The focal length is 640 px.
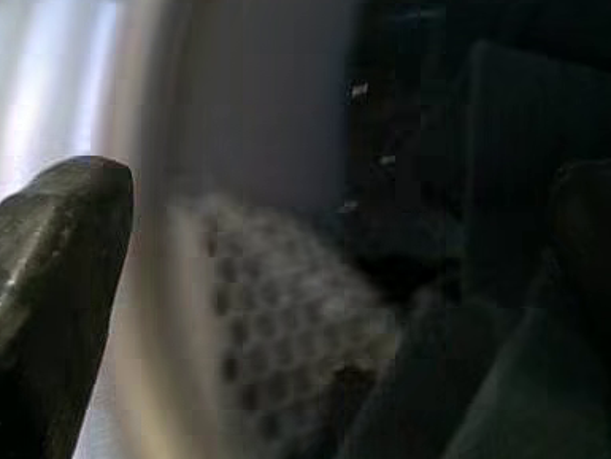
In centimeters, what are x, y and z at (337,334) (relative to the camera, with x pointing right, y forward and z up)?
(0.7, 15.2, -2.4)

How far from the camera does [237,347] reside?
5.76 inches

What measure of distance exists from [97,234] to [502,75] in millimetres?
80

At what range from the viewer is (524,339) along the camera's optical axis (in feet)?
0.316

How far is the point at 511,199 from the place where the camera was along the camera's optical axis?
0.116 m

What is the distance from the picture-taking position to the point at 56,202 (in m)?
0.073

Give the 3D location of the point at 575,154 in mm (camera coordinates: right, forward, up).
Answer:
(46, 113, 13)

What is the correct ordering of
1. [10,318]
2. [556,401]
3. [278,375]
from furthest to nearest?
[278,375] → [556,401] → [10,318]

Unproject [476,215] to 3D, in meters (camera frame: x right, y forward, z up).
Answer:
(0.031, 0.119, 0.003)

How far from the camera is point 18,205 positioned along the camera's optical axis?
0.240ft

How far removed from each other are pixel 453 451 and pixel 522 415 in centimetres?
1.0

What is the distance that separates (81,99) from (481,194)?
0.344ft

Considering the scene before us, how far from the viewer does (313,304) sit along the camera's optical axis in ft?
0.506

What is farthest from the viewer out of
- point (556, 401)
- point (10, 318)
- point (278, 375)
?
point (278, 375)

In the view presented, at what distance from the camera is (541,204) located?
0.372ft

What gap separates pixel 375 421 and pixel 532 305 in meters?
0.030

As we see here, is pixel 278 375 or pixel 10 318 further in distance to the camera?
pixel 278 375

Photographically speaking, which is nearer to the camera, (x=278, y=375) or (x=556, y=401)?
(x=556, y=401)

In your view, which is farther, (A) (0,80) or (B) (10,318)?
(A) (0,80)

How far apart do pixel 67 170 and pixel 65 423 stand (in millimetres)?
33

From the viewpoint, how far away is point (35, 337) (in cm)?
6.0

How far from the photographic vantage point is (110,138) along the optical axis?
0.161 meters
